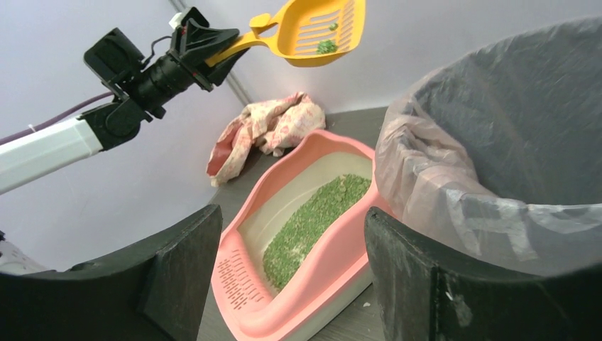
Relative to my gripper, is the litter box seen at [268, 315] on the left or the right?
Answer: Left, that's it.
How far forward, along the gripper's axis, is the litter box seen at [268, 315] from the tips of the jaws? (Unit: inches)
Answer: About 1.4 inches, forward only.
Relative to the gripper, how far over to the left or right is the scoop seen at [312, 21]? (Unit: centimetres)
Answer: Around 2.3 centimetres right.
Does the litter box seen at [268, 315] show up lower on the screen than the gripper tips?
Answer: Yes.
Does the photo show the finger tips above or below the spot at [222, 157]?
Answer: The finger tips appear below the spot at [222, 157] in the photo.
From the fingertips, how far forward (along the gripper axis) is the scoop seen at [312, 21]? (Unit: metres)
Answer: I'd say 0.303 metres.
